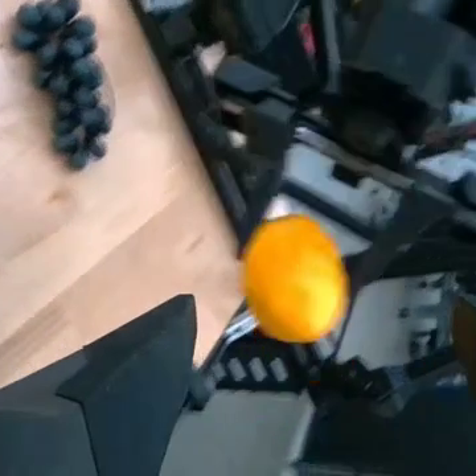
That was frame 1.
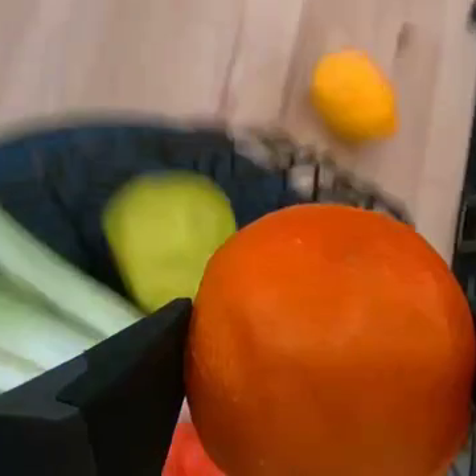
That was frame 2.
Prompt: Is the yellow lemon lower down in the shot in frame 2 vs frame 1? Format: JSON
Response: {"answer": "no"}

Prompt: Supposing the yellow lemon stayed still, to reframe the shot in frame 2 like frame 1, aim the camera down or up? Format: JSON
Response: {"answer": "up"}

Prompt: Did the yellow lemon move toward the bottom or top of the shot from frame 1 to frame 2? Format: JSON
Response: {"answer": "top"}

